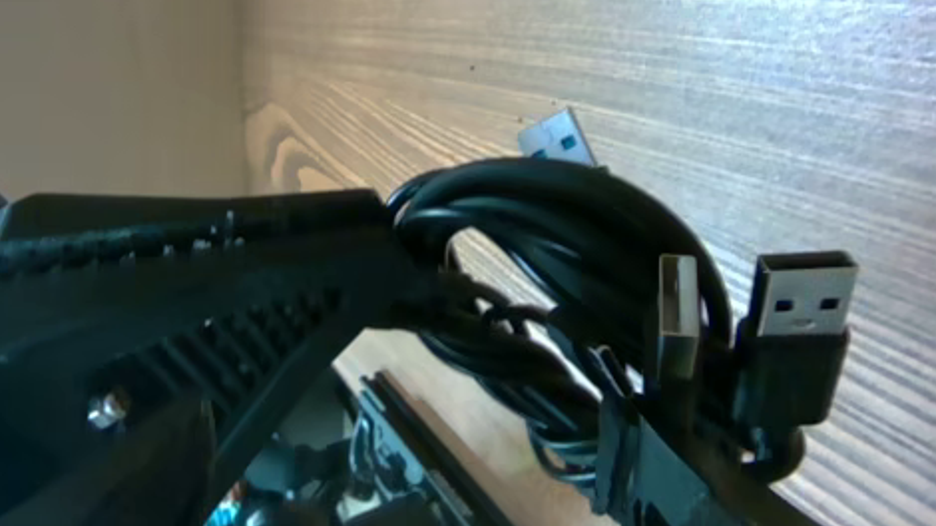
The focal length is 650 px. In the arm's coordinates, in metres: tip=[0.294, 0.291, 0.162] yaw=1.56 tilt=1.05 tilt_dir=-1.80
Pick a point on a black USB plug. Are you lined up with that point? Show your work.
Black USB plug: at (791, 335)
Spot straight below the gripper: (616, 352)
Gap right in the image ≈ 0.024 m
Gap up in the image ≈ 0.011 m
Image right, in the arm's axes = (cos(yaw), sin(yaw)) = (cos(1.56), sin(1.56)) = (0.011, 1.000)
Image up, in the arm's axes = (-sin(yaw), cos(yaw)) = (-1.000, 0.011)
Move = gap right × image right + gap up × image up = 0.024 × (0.011, 1.000) + 0.011 × (-1.000, 0.011) = (-0.011, 0.024) m
New position = tip + move = (0.294, 0.291) + (-0.011, 0.024) = (0.283, 0.315) m
Length of the move = √((-0.011)² + 0.024²) = 0.026 m
Lined up (within 0.02 m)? 0.026 ≥ 0.02, so no
